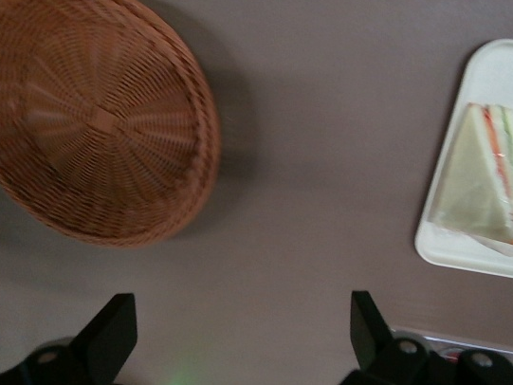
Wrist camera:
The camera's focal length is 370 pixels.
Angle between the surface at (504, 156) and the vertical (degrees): 34
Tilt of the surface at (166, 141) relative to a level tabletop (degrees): 1
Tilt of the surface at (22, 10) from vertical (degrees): 37
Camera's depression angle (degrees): 64
